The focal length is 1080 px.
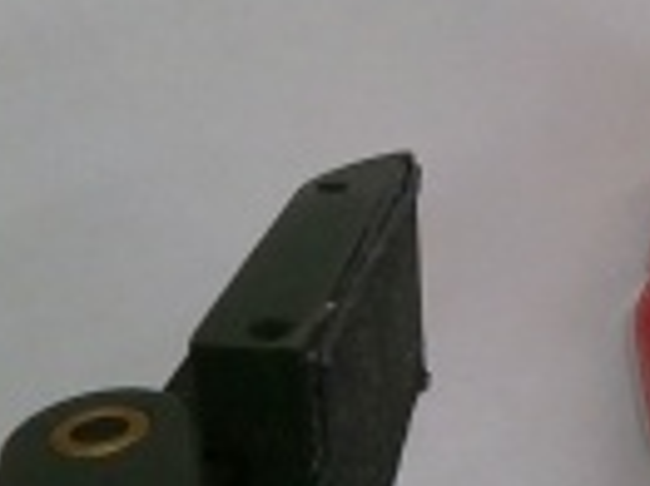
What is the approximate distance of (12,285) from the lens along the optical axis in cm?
20.5

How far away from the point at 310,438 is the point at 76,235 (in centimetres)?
13.9

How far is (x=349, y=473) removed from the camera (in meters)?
0.083

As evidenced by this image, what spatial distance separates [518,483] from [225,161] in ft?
0.275

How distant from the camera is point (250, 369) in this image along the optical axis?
78 mm

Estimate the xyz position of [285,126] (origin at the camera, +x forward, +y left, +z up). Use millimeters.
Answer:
(224, 7, 23)

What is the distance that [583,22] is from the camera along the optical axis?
0.244 metres

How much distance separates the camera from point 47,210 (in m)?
0.212

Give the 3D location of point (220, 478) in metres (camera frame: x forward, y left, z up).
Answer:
(0.080, 0.007, -0.017)

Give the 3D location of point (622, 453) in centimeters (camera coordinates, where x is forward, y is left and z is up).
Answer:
(19.6, -5.6, -4.0)

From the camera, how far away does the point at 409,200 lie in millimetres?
106

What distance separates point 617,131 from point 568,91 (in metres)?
0.014

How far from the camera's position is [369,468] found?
0.295 feet

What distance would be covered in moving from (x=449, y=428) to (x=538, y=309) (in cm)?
3.0

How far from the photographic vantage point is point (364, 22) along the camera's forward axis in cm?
23.8

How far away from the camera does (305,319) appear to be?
0.263 feet
